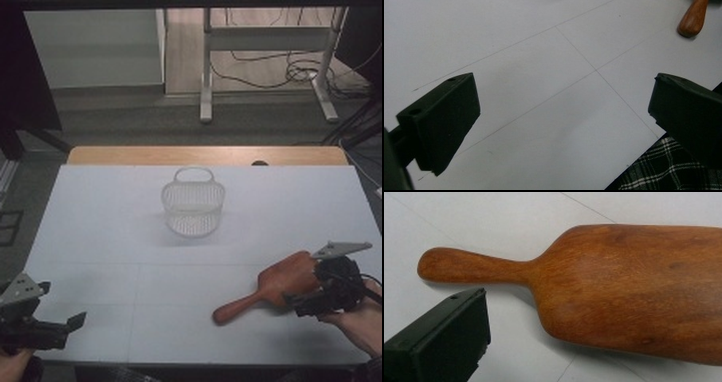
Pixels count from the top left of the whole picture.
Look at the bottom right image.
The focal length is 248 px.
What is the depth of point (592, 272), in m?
0.151
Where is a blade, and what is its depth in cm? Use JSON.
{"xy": [641, 289], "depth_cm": 14.1}
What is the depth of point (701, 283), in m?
0.134
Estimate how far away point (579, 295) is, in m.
0.149
